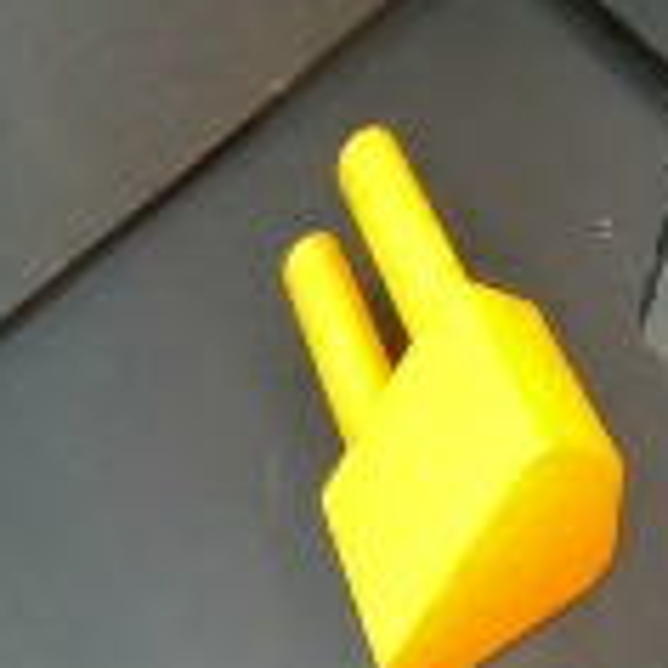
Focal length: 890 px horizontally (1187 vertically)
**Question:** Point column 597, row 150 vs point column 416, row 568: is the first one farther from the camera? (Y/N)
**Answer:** Y

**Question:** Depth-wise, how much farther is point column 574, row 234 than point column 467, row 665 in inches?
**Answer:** 2.4

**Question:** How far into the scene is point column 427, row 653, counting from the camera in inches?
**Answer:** 8.4

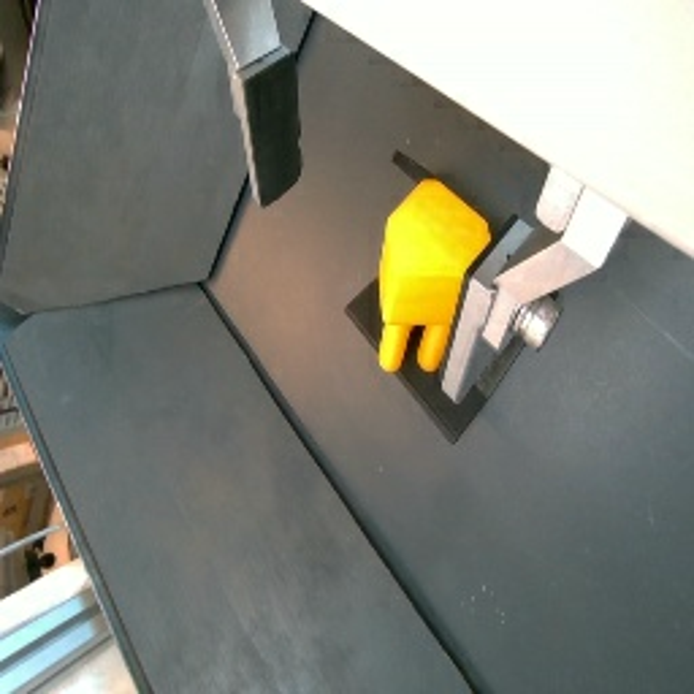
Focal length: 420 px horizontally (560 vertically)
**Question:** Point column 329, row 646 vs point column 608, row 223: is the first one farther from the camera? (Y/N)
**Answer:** Y

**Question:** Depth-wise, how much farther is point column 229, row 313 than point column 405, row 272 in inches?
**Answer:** 9.2

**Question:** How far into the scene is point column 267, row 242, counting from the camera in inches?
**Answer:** 17.3

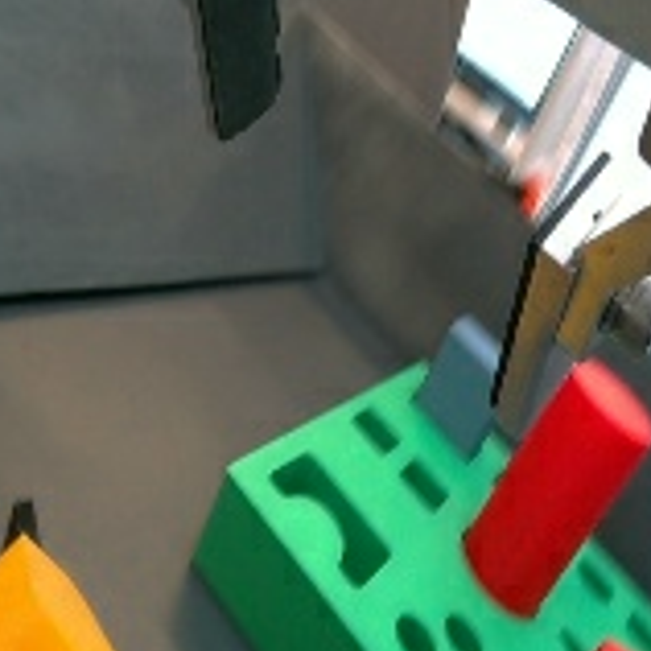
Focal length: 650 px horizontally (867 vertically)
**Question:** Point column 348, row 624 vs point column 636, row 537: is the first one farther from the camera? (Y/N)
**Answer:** N

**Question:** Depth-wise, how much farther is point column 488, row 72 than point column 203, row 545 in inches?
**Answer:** 75.0

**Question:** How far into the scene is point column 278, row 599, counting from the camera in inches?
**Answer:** 11.8

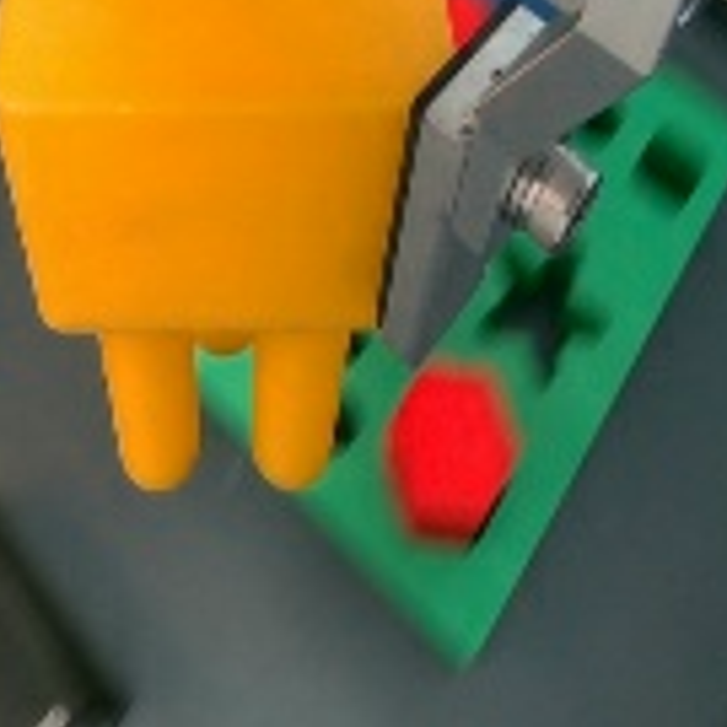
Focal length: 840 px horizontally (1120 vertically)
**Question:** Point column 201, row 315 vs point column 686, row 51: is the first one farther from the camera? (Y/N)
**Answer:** N

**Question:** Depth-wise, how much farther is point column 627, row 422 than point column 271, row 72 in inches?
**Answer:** 13.3

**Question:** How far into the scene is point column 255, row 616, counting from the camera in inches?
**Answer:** 16.8

